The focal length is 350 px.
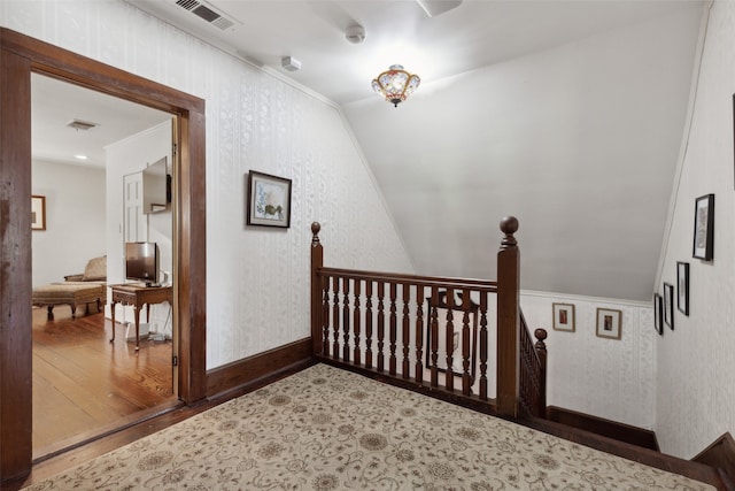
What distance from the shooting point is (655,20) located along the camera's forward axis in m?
2.27

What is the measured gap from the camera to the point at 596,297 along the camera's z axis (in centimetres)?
447

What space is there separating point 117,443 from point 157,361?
170 centimetres

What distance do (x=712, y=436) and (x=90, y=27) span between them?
161 inches

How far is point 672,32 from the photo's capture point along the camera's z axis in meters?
2.29

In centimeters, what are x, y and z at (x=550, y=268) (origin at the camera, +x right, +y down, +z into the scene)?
(230, 29, 441)

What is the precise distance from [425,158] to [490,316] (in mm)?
2745

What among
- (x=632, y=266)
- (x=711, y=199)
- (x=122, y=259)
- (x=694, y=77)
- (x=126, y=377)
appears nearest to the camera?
(x=711, y=199)

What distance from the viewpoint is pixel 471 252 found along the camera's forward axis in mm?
4719

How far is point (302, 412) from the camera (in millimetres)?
2287

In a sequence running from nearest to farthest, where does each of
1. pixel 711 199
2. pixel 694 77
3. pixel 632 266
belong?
pixel 711 199
pixel 694 77
pixel 632 266

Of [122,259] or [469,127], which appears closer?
[469,127]

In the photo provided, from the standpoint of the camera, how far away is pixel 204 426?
2.14 metres

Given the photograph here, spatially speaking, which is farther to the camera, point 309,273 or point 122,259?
point 122,259

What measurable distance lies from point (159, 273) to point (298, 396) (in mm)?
2705

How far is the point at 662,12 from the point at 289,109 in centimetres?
276

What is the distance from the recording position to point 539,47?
2.62 m

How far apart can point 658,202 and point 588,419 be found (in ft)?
9.48

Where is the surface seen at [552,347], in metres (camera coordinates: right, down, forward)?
(2.52, 1.39, 4.79)

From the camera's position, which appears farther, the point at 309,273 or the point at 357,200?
the point at 357,200

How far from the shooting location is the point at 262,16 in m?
2.28

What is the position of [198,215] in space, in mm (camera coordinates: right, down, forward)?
(-1187, -209, 2465)

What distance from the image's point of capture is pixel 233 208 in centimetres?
275
